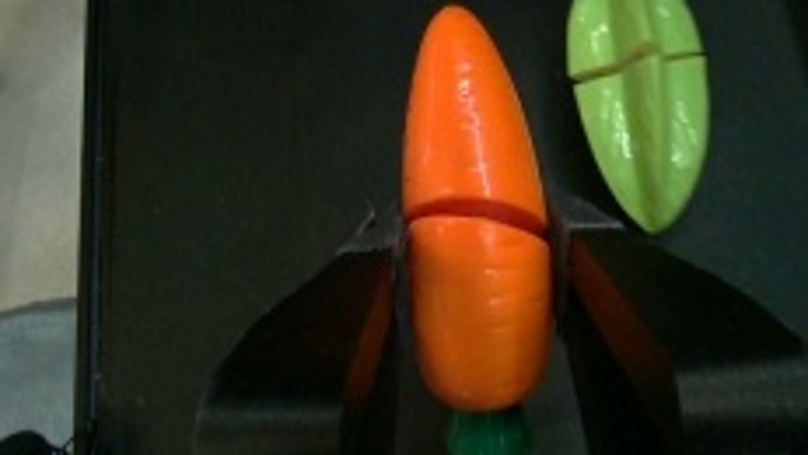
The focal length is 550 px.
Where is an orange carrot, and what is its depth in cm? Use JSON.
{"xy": [477, 201], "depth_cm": 12.2}
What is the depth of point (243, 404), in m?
0.07
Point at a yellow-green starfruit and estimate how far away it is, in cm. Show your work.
Location: (638, 89)
Endpoints: (578, 115), (707, 82)
Size in the image = √((707 − 578)² + (115 − 82)²) = 133 px
True size ≈ 5.1 cm
Depth = focal length × true size / size in the image = 550 × 5.1 / 133 = 21.1 cm
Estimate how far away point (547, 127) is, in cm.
24.5
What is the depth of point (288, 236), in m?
0.25
